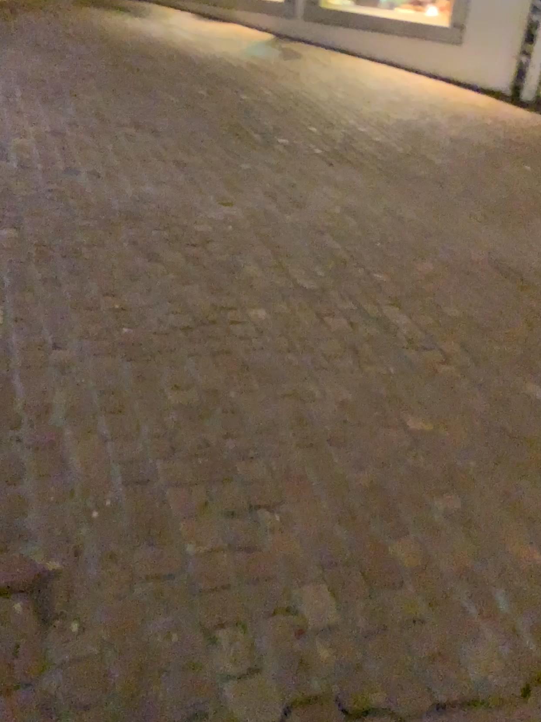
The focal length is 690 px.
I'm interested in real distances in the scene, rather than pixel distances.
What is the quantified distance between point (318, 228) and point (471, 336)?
3.55 ft

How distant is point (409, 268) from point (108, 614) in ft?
7.87

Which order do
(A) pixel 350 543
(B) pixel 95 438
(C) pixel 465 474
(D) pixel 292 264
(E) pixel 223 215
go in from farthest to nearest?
(E) pixel 223 215, (D) pixel 292 264, (C) pixel 465 474, (B) pixel 95 438, (A) pixel 350 543

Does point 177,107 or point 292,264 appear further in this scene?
point 177,107

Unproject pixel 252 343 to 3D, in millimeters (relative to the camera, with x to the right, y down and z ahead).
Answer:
(-63, -63, 2464)

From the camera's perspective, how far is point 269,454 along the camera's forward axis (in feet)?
6.50

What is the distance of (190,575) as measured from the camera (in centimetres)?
156

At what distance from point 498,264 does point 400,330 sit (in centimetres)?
120

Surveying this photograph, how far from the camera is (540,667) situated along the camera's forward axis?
1.55 m

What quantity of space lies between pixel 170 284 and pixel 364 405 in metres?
0.94

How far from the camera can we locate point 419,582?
1.69m

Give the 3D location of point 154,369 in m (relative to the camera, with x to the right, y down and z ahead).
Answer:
(-0.37, 0.03, 2.20)

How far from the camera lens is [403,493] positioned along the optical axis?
195 cm

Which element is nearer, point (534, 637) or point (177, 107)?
point (534, 637)

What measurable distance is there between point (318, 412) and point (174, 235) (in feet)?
4.30

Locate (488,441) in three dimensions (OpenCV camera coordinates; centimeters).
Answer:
(72, 26, 225)

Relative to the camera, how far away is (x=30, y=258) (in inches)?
105

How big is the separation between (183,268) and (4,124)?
1853 millimetres

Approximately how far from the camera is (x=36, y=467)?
1738 mm

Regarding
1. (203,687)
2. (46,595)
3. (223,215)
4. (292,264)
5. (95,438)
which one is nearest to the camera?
(203,687)

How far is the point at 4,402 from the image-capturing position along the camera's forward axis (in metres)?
1.91

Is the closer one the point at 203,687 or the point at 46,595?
the point at 203,687

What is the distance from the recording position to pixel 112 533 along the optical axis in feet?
5.30
